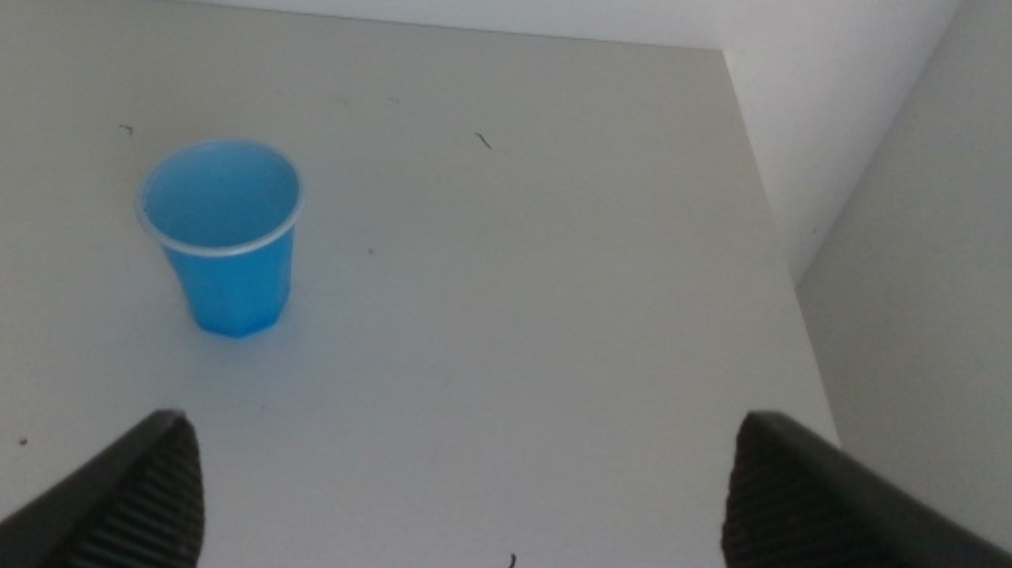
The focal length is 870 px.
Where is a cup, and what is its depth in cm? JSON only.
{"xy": [220, 191], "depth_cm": 40.9}
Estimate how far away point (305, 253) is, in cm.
47.1
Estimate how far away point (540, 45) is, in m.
0.62
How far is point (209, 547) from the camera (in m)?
0.36
